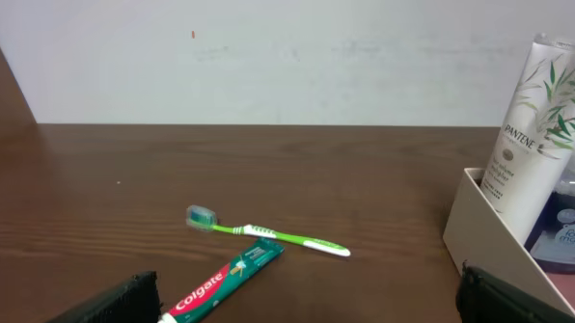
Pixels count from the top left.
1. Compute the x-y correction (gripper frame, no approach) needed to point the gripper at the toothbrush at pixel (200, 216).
4.6 inches to the left and 5.0 inches down
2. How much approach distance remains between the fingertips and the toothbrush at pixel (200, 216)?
~9.0 inches
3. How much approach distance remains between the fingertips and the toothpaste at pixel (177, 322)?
~3.9 inches
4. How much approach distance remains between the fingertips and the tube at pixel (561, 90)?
~5.6 inches
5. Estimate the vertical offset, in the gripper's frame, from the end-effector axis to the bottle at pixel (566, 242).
4.3 inches down
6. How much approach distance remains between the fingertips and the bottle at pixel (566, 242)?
~6.2 inches
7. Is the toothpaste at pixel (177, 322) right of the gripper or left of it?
left
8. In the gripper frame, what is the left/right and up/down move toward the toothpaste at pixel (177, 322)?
3.9 inches to the left and 5.6 inches down
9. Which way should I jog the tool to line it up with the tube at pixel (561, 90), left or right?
right
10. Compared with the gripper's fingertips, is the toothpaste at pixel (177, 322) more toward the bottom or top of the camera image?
bottom
